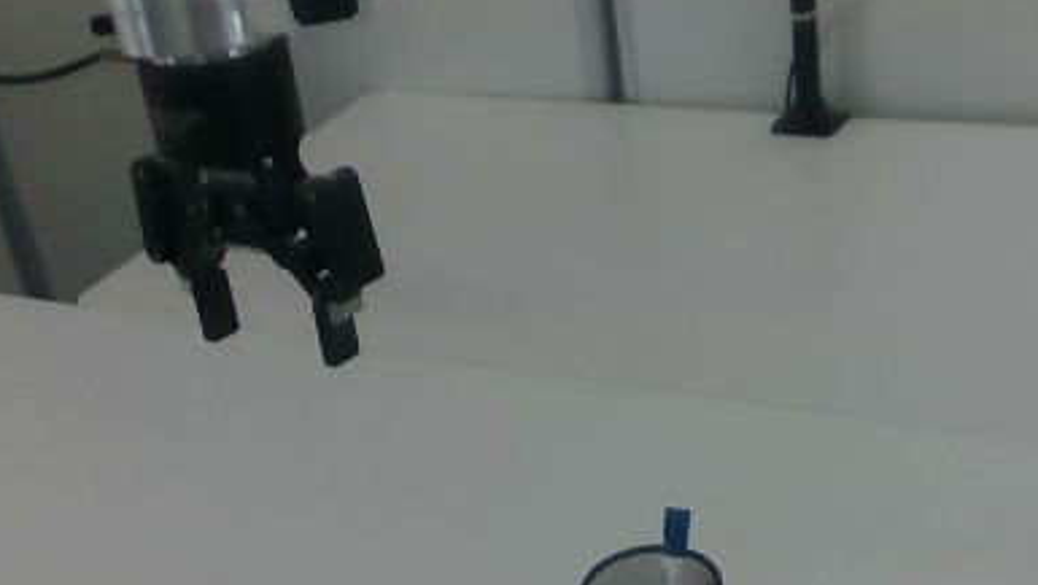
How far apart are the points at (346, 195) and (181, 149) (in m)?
0.083
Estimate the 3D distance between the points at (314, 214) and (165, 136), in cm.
8.3
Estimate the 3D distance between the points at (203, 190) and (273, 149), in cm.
6.0
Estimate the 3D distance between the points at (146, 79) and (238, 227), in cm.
8.9
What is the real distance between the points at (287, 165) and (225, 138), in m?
0.035
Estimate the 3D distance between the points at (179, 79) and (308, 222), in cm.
10.1
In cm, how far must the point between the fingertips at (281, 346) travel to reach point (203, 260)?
6.4
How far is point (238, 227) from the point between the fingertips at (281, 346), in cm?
7.4
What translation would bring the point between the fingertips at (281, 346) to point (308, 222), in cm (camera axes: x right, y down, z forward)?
2.1, -6.2, -4.1
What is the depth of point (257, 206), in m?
0.831
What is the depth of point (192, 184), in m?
0.855
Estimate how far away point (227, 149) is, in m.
0.802
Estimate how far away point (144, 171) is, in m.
0.871
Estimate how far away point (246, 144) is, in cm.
80.4
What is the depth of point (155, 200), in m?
0.878
